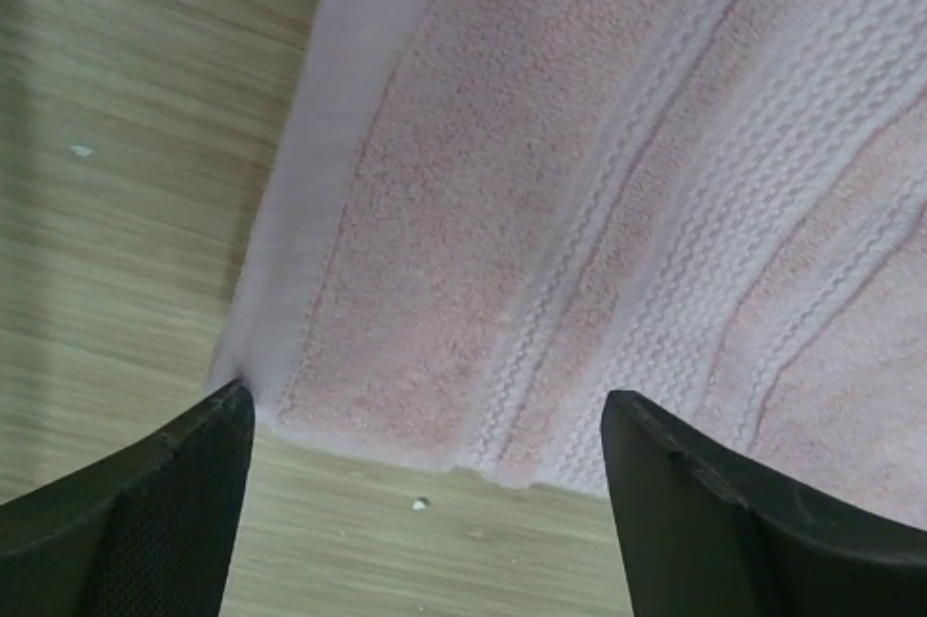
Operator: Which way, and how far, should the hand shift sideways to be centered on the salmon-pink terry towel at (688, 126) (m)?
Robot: right: 0.053 meters
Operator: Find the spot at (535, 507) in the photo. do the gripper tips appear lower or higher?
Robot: higher
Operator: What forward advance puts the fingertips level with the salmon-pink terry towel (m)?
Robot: about 0.048 meters
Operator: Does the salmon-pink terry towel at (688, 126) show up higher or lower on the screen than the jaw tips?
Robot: higher
